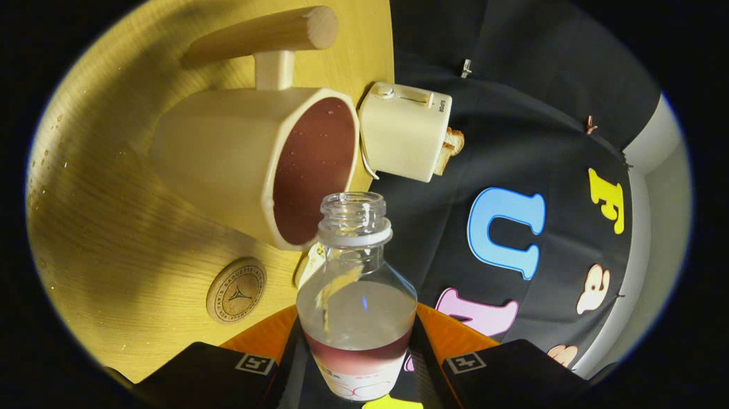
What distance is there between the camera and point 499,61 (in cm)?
68.5

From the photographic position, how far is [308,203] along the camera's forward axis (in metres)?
0.120

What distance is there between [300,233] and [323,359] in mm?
84

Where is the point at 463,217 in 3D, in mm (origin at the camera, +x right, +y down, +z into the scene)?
(300, 45, 651)

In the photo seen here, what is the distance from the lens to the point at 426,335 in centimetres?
9.1

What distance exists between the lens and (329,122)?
0.104 m

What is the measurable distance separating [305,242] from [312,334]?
54mm

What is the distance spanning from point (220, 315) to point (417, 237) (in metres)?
0.565

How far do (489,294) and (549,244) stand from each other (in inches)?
12.00

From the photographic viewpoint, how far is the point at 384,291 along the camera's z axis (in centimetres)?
9.7

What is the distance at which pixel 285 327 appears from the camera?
0.099 m

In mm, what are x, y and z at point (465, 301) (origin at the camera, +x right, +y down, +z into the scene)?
(293, 321, 563)

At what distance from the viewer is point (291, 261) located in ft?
0.986

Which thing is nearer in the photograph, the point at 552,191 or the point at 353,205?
the point at 353,205

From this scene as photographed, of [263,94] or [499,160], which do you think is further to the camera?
[499,160]

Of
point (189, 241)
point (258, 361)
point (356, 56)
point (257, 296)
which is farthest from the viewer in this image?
point (356, 56)

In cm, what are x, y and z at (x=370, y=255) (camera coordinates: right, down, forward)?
(0.3, 2.5, 9.5)

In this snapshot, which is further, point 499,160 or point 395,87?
point 499,160

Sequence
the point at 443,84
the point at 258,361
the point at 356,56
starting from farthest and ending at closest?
1. the point at 443,84
2. the point at 356,56
3. the point at 258,361

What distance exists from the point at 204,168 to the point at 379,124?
0.348 meters

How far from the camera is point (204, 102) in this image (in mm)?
68

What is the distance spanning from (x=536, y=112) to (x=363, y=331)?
1.200 m

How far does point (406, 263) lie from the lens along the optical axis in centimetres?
62.1
